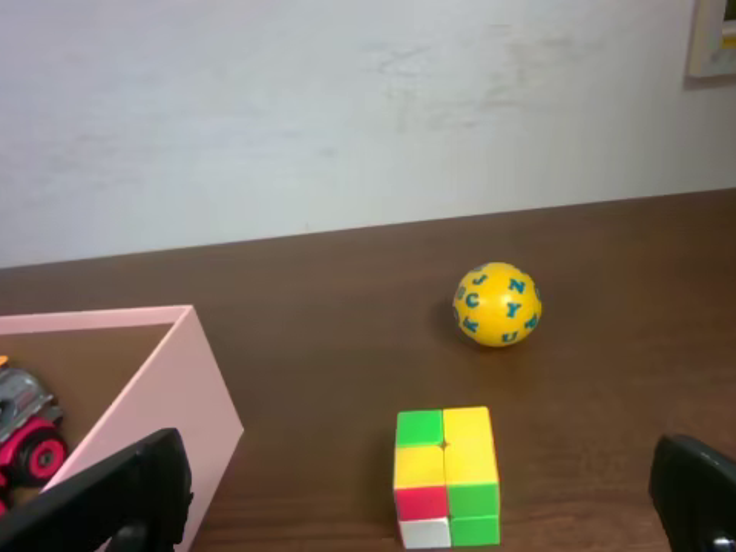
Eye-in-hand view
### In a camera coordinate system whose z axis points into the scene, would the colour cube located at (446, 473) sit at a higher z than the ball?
no

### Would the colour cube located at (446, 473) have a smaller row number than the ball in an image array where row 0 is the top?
no

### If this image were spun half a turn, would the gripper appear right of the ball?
yes

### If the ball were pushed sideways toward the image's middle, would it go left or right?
left

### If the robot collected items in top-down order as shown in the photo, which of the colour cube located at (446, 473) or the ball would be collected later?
the colour cube

